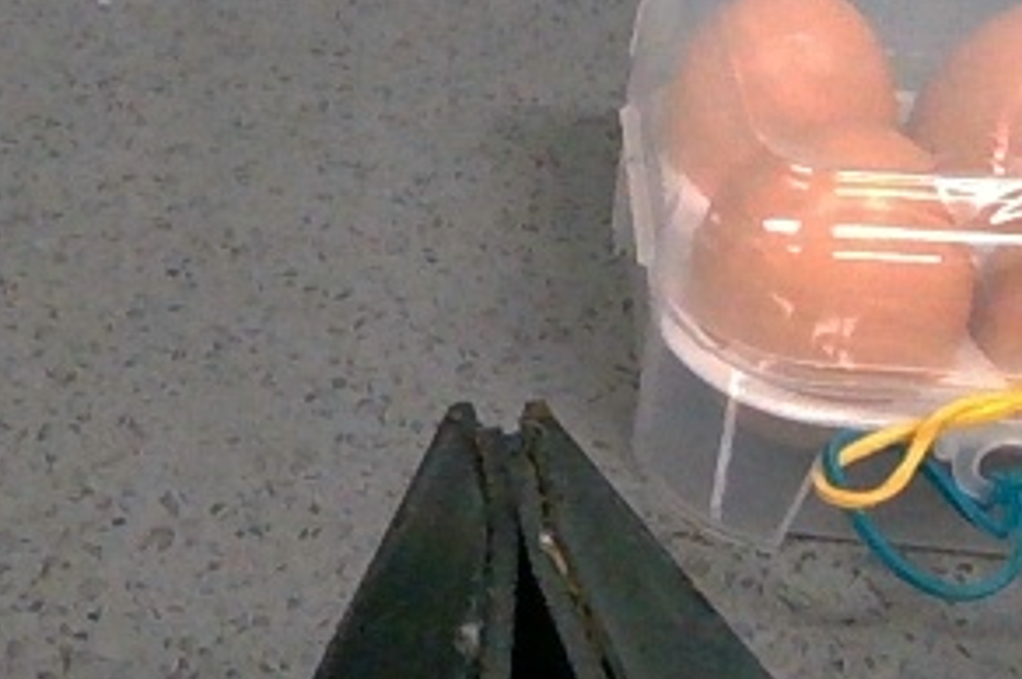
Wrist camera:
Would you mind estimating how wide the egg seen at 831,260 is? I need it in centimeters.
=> Maybe 3.9 cm.
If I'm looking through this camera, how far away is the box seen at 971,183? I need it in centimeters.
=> I'd estimate 21.0 cm.
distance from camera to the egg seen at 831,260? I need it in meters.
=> Its depth is about 0.206 m.
